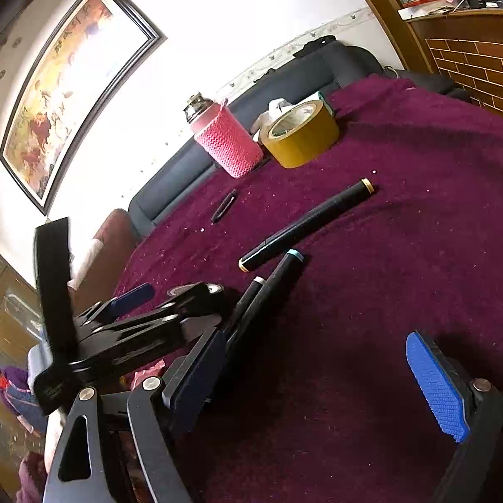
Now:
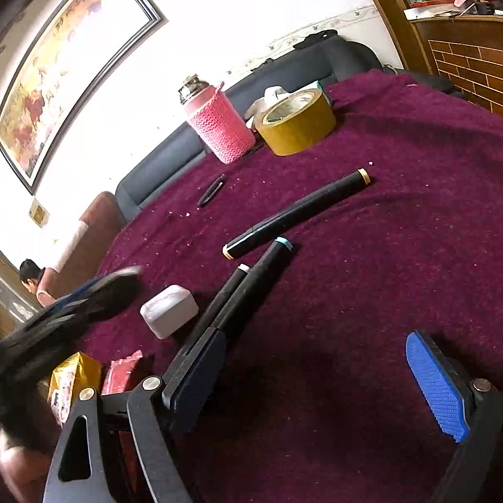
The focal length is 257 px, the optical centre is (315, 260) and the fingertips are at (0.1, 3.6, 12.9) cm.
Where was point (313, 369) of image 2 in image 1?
[323, 372]
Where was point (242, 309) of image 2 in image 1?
[258, 320]
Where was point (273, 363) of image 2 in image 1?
[287, 368]
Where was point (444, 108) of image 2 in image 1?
[441, 111]
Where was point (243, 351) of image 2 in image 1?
[260, 358]
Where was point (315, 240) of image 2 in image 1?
[324, 250]
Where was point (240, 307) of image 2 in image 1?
[256, 318]
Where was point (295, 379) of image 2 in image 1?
[308, 381]
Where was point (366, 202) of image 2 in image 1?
[371, 211]
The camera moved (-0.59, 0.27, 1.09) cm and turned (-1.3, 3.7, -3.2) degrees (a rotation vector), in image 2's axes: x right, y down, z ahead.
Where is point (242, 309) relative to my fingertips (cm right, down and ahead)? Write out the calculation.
In image 1: (258, 320)
Lens distortion: small
With the camera's turn undone = (258, 320) rotated by (1.3, -3.7, 3.2) degrees = (237, 311)
Parallax in x = 237 - 242 = -5 px, too small to triangulate
Depth ~ 17.8 cm
Right of the camera ~ -5.3 cm
Down from the camera ~ 3.6 cm
From the fingertips = (right, down, depth) - fingertips = (-5.3, 3.6, 17.8) - (0.1, 3.6, 12.9) = (-5.4, 0.0, 4.9) cm
Is that point where the fingertips would close? no
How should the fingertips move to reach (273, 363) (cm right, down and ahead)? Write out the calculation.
In image 1: (287, 368)
Lens distortion: small
With the camera's turn undone = (287, 368) rotated by (1.3, -3.7, 3.2) degrees = (265, 360)
Parallax in x = 265 - 273 = -8 px, too small to triangulate
Depth ~ 14.9 cm
Right of the camera ~ -2.6 cm
Down from the camera ~ 6.4 cm
From the fingertips = (right, down, depth) - fingertips = (-2.6, 6.4, 14.9) - (0.1, 3.6, 12.9) = (-2.7, 2.8, 2.0) cm
Is that point where the fingertips would close? no
